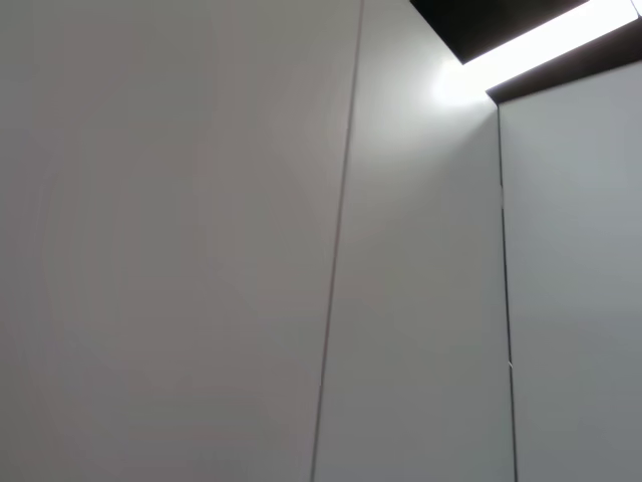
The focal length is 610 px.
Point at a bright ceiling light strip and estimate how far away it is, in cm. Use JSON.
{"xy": [594, 19], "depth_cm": 221.8}
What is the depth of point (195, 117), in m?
0.535
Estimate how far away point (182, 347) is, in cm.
47.5
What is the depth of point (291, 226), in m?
0.609
